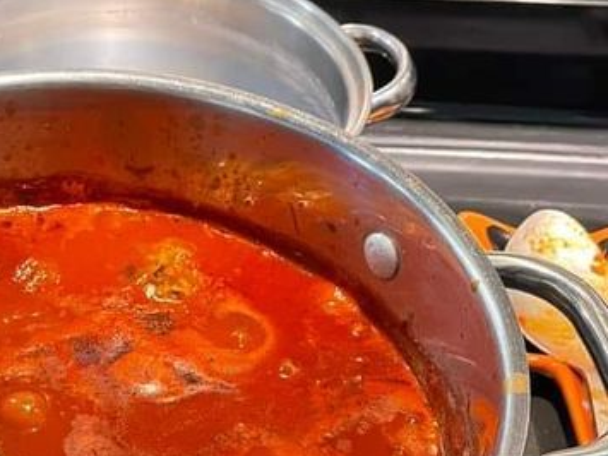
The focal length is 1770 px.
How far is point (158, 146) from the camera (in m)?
0.809
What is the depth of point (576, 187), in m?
0.964
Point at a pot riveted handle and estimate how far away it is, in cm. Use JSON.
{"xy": [396, 83], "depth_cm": 86.8}
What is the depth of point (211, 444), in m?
0.749
